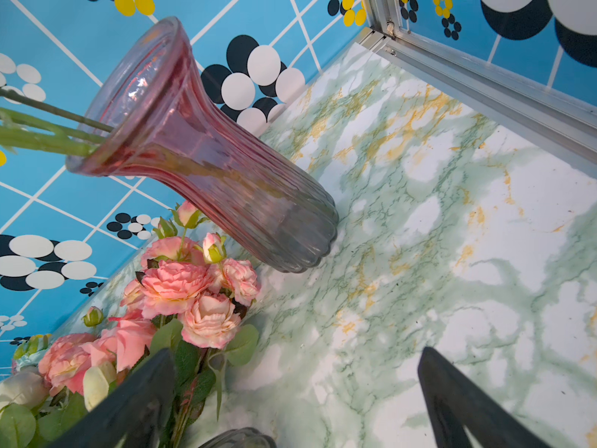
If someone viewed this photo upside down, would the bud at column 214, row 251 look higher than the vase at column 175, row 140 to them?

Yes.

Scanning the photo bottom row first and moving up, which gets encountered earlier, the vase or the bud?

The bud.

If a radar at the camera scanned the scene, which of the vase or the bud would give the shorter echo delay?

The vase.

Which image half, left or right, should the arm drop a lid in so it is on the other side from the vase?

Right.

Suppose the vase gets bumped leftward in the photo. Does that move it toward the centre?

No.

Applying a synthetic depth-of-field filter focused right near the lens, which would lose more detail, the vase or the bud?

The bud.

